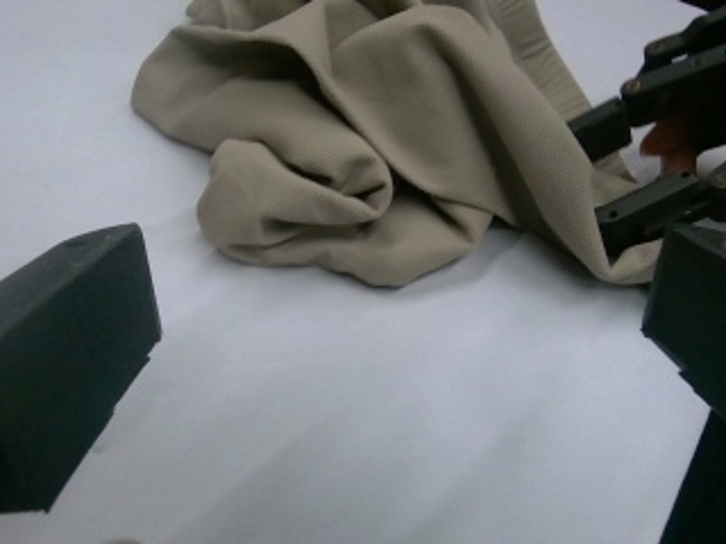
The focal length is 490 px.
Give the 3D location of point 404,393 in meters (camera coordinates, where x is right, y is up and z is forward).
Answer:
(0.012, -0.035, 0.140)

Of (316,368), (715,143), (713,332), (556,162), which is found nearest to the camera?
(713,332)

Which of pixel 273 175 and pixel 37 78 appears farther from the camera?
pixel 37 78

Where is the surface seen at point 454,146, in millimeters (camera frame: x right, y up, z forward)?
(32, 43, 168)

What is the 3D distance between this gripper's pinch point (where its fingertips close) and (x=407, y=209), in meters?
0.070

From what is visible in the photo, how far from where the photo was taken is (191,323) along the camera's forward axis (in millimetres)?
145

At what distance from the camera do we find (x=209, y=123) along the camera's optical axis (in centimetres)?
18.4

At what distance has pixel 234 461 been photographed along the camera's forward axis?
0.121m

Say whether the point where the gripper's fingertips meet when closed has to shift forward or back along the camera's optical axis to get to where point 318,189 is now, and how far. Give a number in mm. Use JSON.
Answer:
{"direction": "forward", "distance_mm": 41}

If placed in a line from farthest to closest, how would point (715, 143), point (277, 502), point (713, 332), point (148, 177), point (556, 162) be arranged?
point (715, 143) > point (148, 177) > point (556, 162) > point (277, 502) > point (713, 332)

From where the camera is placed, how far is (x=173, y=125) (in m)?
0.195

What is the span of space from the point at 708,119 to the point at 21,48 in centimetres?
30.6

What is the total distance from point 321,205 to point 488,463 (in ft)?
0.284

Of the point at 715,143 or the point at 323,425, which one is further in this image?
the point at 715,143

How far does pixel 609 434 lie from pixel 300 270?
10.6 centimetres

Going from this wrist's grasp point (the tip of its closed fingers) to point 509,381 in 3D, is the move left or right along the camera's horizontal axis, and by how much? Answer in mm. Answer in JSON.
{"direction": "right", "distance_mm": 37}

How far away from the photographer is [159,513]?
111mm

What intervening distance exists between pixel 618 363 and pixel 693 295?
0.312ft

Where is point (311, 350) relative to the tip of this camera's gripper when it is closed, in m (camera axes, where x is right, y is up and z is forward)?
(-0.023, -0.027, 0.037)

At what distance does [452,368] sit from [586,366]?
46mm

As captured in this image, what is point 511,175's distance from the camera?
0.173 m

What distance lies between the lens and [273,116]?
16.8 centimetres

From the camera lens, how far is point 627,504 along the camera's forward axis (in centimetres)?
12.8

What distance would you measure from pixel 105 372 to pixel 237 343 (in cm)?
7.0

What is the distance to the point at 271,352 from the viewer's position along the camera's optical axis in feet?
0.466

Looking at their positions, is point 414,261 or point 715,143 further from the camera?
point 715,143

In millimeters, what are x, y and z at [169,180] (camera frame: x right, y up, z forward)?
(-71, 34, 183)
